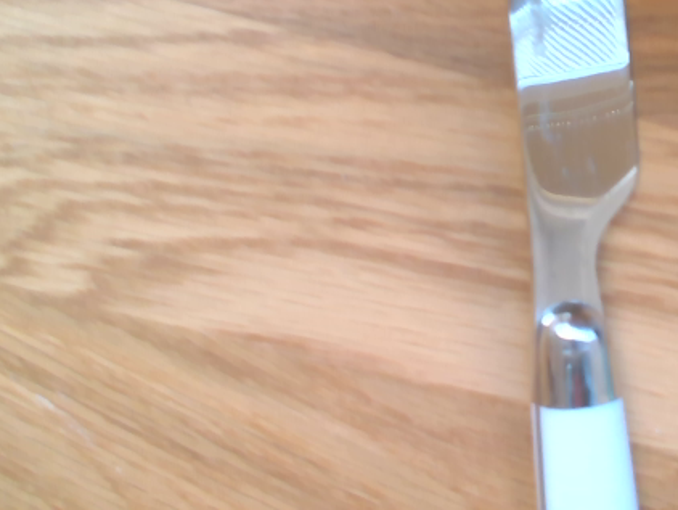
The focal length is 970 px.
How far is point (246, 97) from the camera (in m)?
0.145
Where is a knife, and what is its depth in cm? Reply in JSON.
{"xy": [571, 60], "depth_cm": 14.4}
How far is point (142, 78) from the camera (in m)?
0.145
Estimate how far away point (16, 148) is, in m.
0.145
